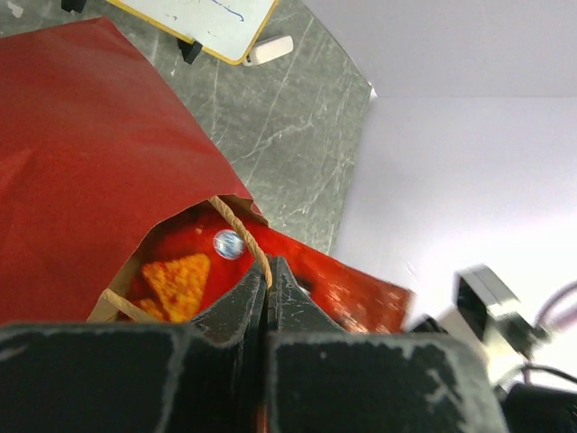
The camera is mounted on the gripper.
What's the distance from my viewpoint to the white eraser near column 268, row 50 (cm)? -> 57.3 cm
Checking: how far is the spot at pixel column 564, row 201 from my camera right now (cm)? -> 73.6 cm
what depth is the spot at pixel column 335, row 46 at
I need it in cm. -> 79.5 cm
please estimate depth for the spot at pixel column 318, row 232
I need it in cm. -> 89.0 cm
